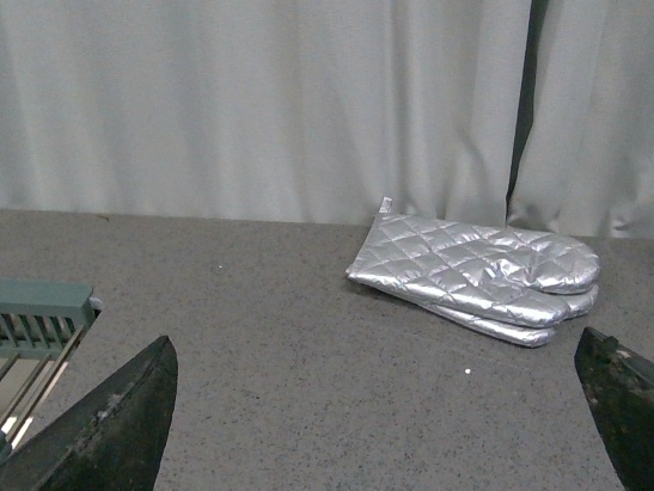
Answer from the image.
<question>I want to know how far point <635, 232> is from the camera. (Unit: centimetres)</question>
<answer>roughly 65.3 centimetres</answer>
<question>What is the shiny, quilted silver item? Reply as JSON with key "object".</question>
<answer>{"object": "oven mitt"}</answer>
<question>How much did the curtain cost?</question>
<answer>Can't tell from the photo.</answer>
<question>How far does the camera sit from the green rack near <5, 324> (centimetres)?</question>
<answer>roughly 49.2 centimetres</answer>
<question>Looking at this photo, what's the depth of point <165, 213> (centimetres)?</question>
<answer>roughly 66.6 centimetres</answer>
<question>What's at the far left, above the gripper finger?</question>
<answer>It's a green rack with slats and metal rods, partly out of view.</answer>
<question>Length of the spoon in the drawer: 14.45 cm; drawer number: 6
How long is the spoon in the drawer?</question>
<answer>14.45 cm</answer>
